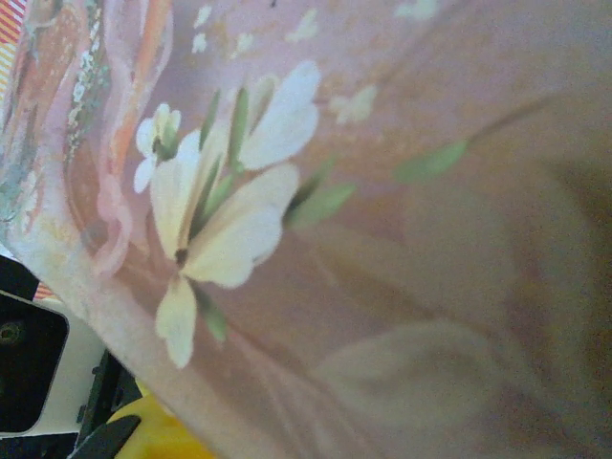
Compute the depth of pixel (39, 362) in camera coordinates. Give it in centimeters. Return JSON.
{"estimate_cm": 13.1}

Estimate the camera's range to pixel (82, 408). Give it in centimeters. Return JSON.
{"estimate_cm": 14.2}

30 centimetres — is pixel (29, 353) closer than that to the camera? Return JSON.
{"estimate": true}

What's the spatial distance between pixel (82, 408) and pixel (39, 362), in centimeters? Return JSON.
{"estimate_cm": 2.5}

Need depth of pixel (57, 322) from the camera. Give it in centimeters. Return JSON.
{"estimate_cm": 13.8}

